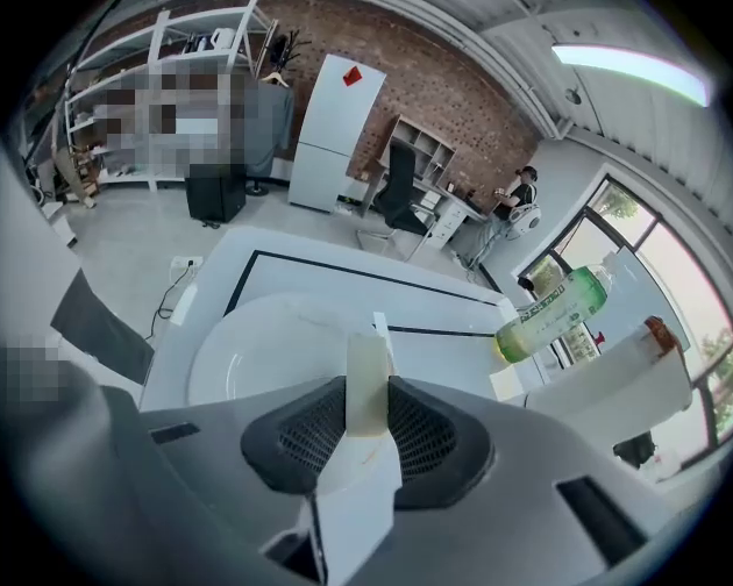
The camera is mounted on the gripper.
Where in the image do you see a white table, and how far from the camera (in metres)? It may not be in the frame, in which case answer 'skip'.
x=448, y=314, 0.26 m
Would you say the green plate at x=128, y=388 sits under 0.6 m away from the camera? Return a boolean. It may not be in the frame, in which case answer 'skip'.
skip
